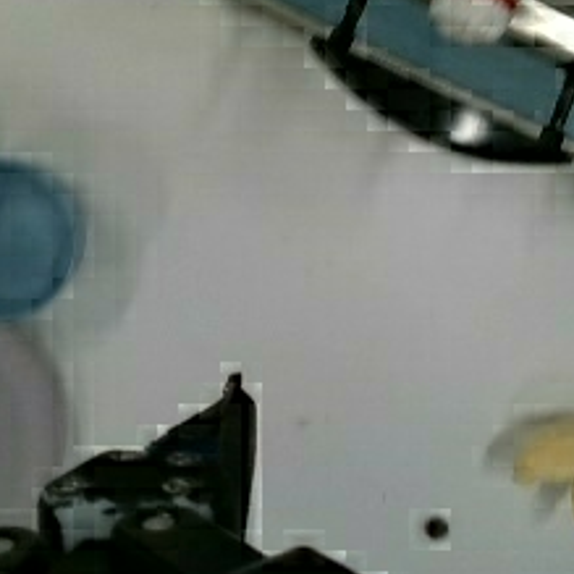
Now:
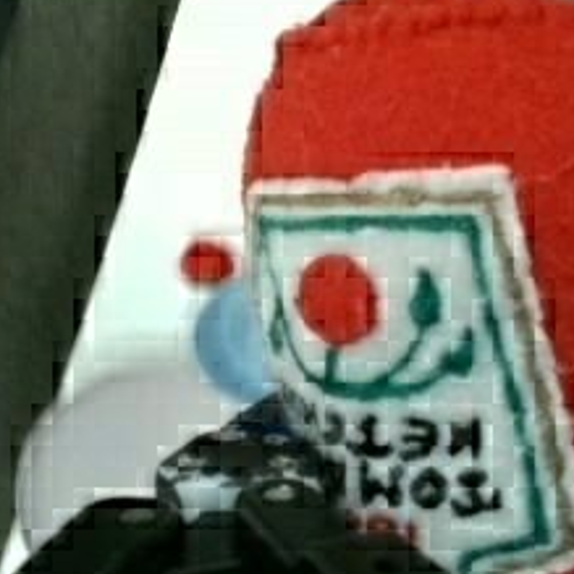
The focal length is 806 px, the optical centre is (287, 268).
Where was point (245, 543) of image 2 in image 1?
on the gripper
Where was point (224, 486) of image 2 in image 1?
moved
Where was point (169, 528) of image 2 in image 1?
on the gripper
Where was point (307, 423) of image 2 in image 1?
moved
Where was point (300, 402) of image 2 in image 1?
moved
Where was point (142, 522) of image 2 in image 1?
on the gripper
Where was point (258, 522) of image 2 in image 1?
on the gripper
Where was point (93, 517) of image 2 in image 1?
on the gripper
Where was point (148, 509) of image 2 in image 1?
on the gripper
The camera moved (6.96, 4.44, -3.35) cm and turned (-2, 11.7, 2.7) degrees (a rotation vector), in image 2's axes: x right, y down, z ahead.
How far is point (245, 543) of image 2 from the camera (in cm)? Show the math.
Same point in image 1: it moves with the camera, so can't triangulate
Depth by eye ≈ 10.4 cm
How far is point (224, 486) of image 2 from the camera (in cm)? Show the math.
Same point in image 1: it moved, so can't triangulate
Depth by eye ≈ 11.5 cm
